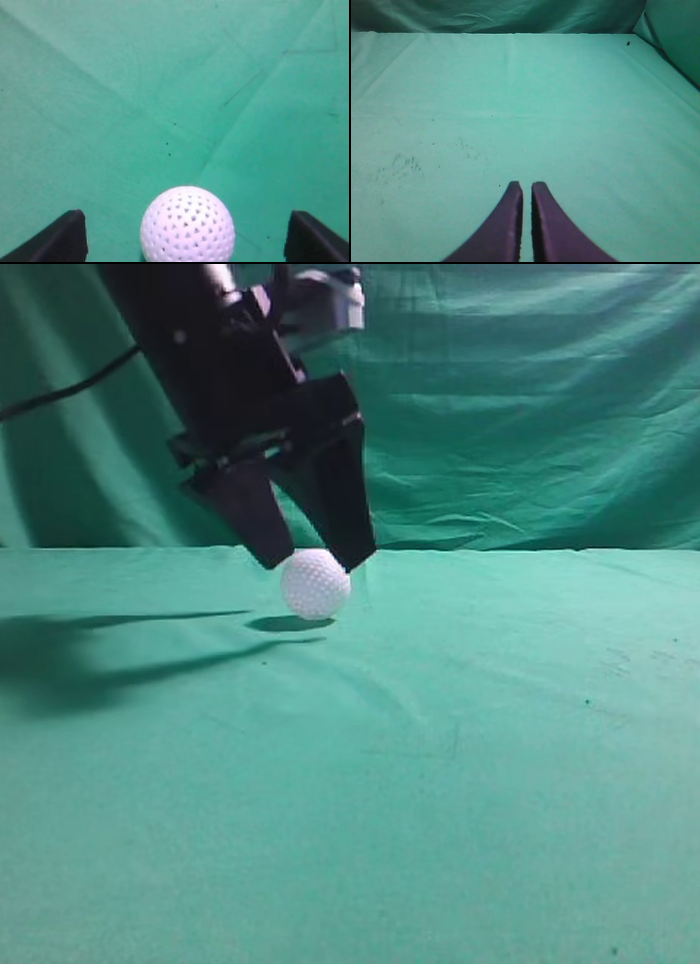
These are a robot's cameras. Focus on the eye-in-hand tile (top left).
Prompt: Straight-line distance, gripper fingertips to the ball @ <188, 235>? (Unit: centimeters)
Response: 0.3 centimeters.

